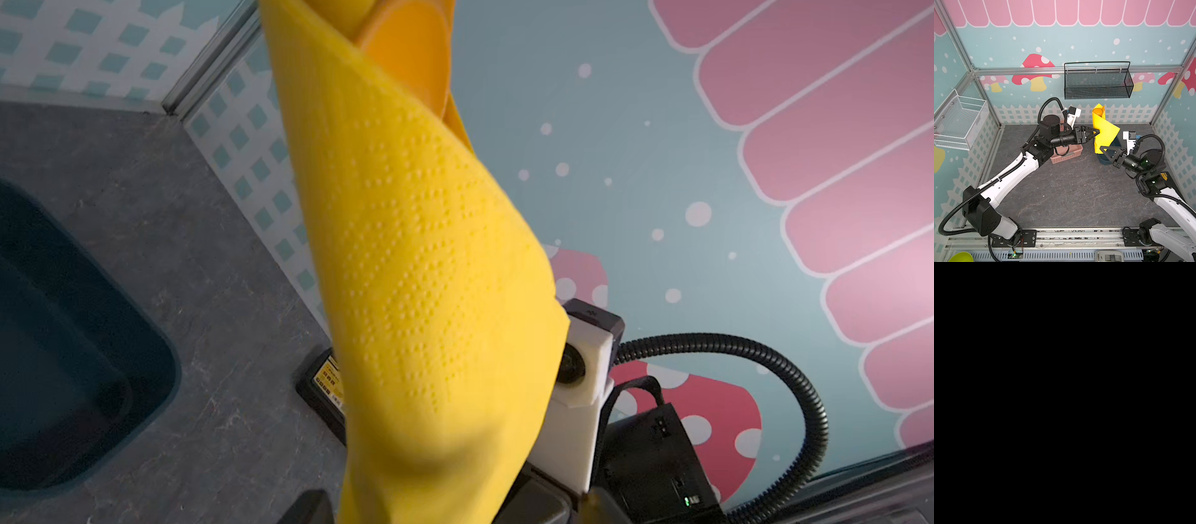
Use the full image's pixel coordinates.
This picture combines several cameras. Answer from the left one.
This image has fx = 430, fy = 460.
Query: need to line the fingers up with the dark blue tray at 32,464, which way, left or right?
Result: left
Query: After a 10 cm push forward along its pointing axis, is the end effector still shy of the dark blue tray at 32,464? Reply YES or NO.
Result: YES
